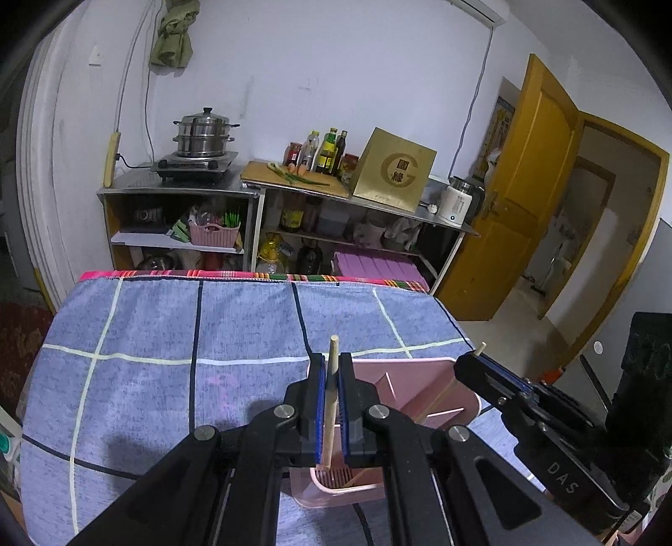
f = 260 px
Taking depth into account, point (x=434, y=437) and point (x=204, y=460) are 68 mm apart.
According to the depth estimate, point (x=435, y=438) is 65 mm from the camera.
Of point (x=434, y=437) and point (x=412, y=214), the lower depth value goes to point (x=434, y=437).
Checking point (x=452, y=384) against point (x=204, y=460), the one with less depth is point (x=204, y=460).
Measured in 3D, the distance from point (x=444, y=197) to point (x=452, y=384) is 1191 mm.
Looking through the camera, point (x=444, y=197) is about 1153 mm away.
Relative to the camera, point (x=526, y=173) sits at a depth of 1093 mm.
